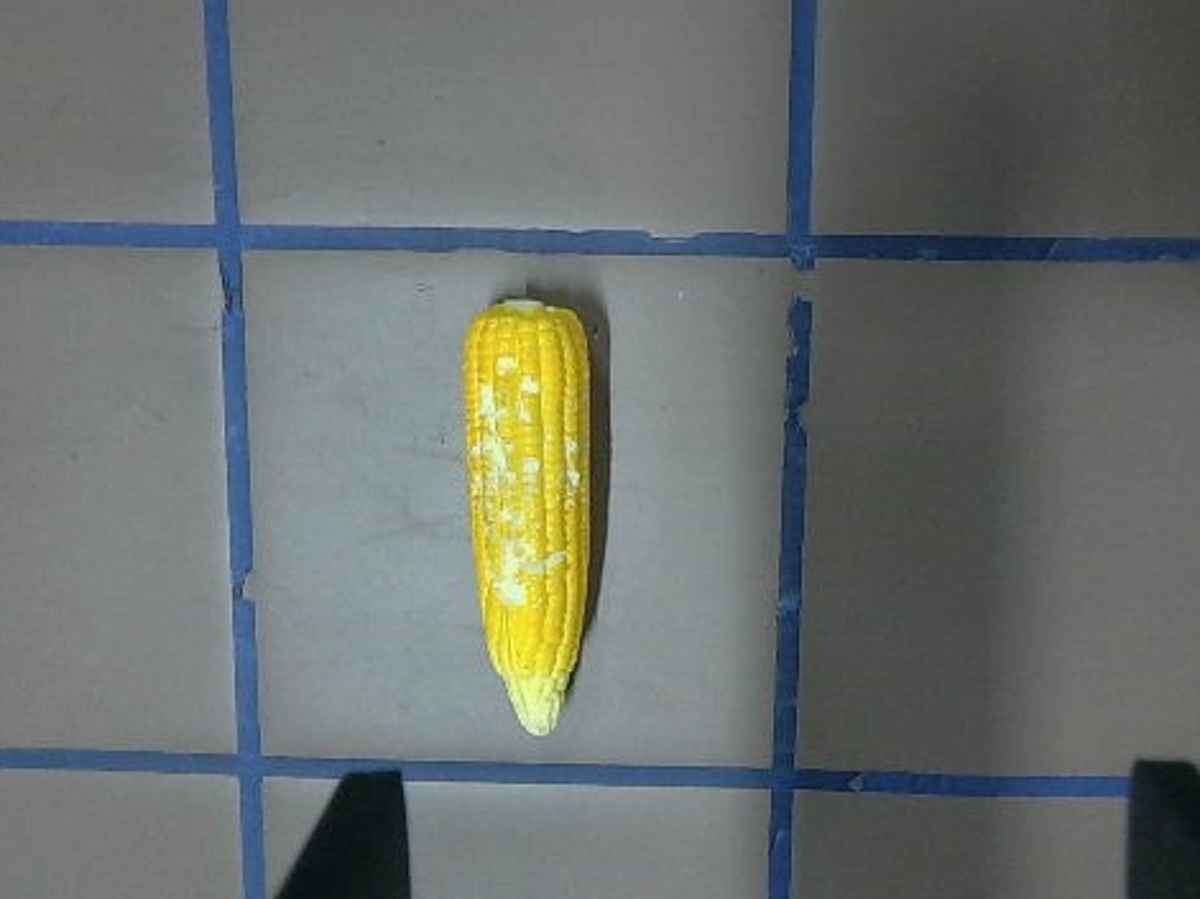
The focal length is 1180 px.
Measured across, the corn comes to 0.050 m.
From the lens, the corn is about 0.476 m away.
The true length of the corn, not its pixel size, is 0.188 m.
